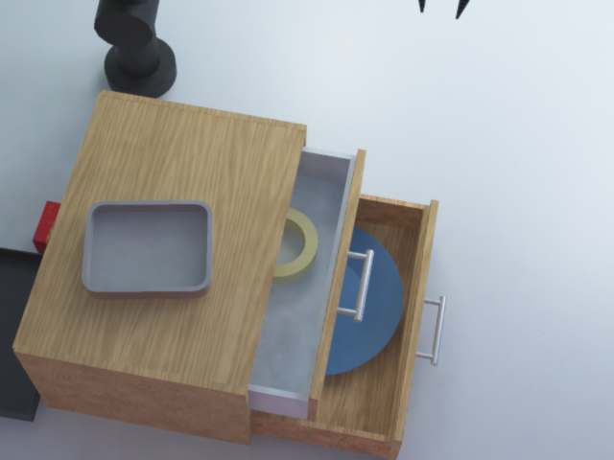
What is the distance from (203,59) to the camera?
1.81 m

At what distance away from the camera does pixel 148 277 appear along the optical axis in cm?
137.4

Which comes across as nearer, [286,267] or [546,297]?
[286,267]

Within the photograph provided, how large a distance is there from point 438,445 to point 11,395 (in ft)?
2.01

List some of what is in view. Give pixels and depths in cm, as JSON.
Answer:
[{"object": "tray", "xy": [148, 249], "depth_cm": 139.2}]

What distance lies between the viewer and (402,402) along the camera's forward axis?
142.9cm

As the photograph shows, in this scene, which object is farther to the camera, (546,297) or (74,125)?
(74,125)

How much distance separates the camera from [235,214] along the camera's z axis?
4.669 ft

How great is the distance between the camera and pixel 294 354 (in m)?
1.44

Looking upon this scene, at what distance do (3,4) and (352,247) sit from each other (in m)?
0.77

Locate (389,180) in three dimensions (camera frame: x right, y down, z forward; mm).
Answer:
(131, -79, 1706)

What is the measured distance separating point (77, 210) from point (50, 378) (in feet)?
0.73

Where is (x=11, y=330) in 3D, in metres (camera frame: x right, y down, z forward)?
(-0.436, 0.148, 1.569)

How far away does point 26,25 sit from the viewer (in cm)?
183.3

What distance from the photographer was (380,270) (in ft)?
5.25

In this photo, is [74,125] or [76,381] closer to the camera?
[76,381]

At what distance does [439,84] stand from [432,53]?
66mm

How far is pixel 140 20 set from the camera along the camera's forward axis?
158.6 centimetres
